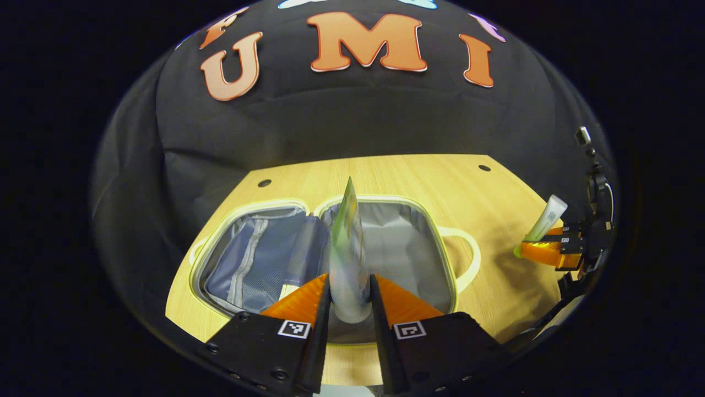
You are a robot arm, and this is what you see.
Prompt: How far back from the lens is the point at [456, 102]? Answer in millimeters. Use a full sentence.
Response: The range from the camera to the point at [456, 102] is 487 mm.

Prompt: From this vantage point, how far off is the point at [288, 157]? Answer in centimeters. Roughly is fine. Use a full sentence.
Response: The distance from the camera to the point at [288, 157] is 69 cm.

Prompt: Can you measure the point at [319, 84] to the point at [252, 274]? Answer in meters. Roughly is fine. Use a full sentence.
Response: The direct distance between the point at [319, 84] and the point at [252, 274] works out to 0.63 m.

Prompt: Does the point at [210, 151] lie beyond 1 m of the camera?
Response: No

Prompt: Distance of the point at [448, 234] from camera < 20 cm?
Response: No

